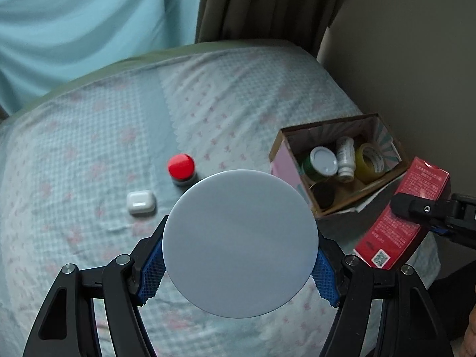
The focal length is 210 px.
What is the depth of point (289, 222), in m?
0.08
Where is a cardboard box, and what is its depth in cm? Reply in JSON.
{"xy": [294, 142], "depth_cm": 41.6}
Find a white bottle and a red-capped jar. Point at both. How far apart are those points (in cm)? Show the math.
White bottle: at (344, 143), depth ≈ 44.3 cm
Red-capped jar: at (181, 166), depth ≈ 37.7 cm
Difference in the image plane ≈ 36.4 cm
Depth difference = 44.3 - 37.7 = 6.6 cm
Straight-line distance = √(difference in the image plane² + depth difference²) = √(36.4² + 6.6²) = 37.0 cm
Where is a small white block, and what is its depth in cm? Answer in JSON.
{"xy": [141, 202], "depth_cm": 35.5}
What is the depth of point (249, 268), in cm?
7.7
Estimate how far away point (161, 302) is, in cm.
28.4
